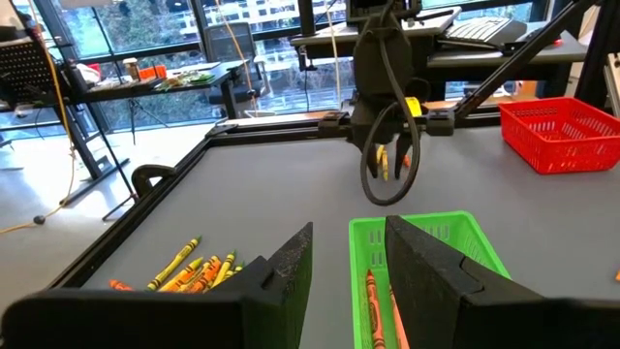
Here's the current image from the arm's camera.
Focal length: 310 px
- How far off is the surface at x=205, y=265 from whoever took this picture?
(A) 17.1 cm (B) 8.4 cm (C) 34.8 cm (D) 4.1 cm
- (C) 34.8 cm
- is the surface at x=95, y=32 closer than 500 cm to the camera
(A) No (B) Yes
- (B) Yes
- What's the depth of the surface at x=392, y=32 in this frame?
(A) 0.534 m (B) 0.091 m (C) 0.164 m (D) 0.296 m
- (D) 0.296 m
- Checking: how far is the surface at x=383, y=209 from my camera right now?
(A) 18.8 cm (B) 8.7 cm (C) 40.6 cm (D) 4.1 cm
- (C) 40.6 cm
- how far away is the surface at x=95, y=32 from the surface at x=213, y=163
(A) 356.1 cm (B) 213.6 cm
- (A) 356.1 cm
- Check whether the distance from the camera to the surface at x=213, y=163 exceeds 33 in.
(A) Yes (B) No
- (B) No
